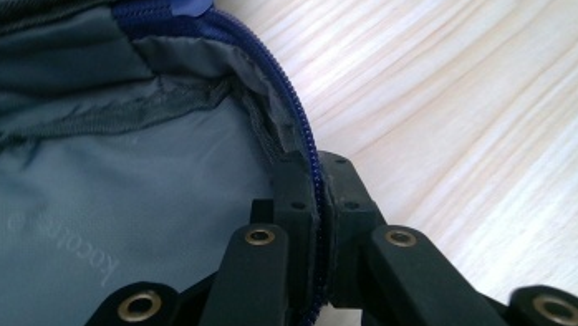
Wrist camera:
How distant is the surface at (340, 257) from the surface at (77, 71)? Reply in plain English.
Straight-line distance, the surface at (77, 71) to the surface at (340, 257): 0.103 meters.
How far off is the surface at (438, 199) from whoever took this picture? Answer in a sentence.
The camera is separated from the surface at (438, 199) by 0.129 meters.
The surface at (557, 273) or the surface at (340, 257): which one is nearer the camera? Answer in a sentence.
The surface at (557, 273) and the surface at (340, 257) differ in depth, and the closer of them is the surface at (340, 257).
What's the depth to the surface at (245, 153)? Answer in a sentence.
Measured from the camera, the surface at (245, 153) is 0.125 meters away.
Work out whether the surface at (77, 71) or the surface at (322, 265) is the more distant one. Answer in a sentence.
In terms of distance to the camera, between the surface at (77, 71) and the surface at (322, 265) the larger belongs to the surface at (77, 71).
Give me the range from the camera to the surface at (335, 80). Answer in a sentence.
In camera coordinates, the surface at (335, 80) has a depth of 0.148 meters.
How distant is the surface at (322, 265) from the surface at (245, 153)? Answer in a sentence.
The real-world distance between the surface at (245, 153) and the surface at (322, 265) is approximately 0.053 meters.
